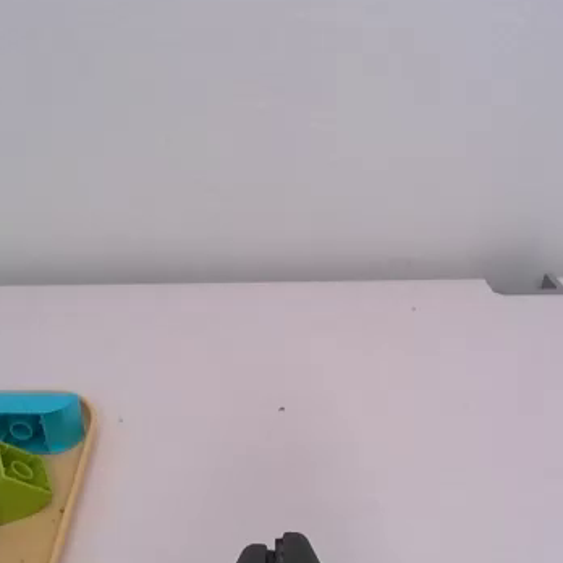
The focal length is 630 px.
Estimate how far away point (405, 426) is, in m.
0.401
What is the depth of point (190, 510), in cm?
34.3
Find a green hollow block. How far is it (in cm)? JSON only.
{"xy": [8, 484], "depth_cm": 32.4}
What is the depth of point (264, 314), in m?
0.511
